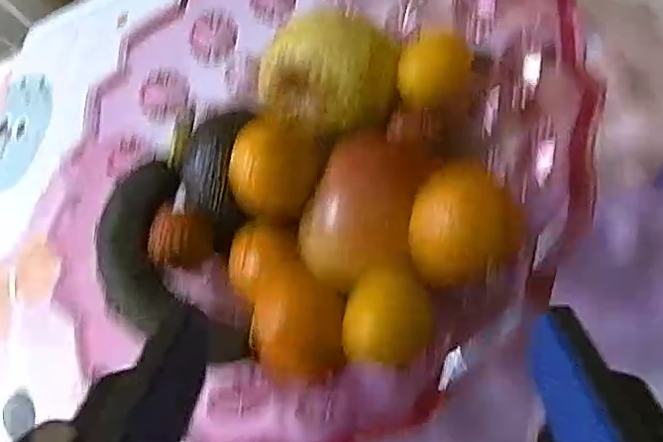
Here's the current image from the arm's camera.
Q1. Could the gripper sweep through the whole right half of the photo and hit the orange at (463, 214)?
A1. yes

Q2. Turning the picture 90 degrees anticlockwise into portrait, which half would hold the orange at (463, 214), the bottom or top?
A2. top

